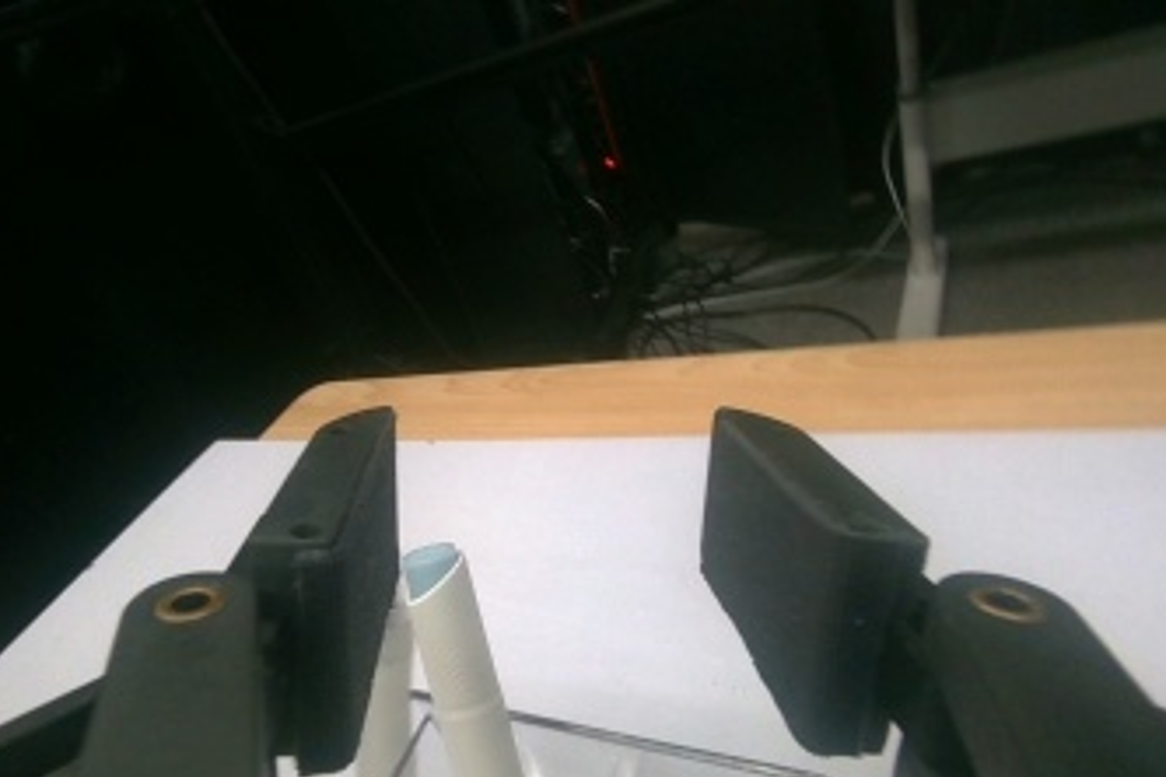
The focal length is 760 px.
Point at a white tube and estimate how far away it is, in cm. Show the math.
Location: (470, 708)
Opposite edges: (435, 705), (500, 687)
Span in pixels = √((500 − 435)² + (705 − 687)²) = 67 px
Actual span ≈ 1.2 cm
Depth = focal length × actual span ÷ span in pixels = 760 × 1.2 ÷ 67 = 13.6 cm
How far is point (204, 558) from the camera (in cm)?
43.4
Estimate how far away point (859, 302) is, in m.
1.624
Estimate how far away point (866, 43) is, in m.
1.398
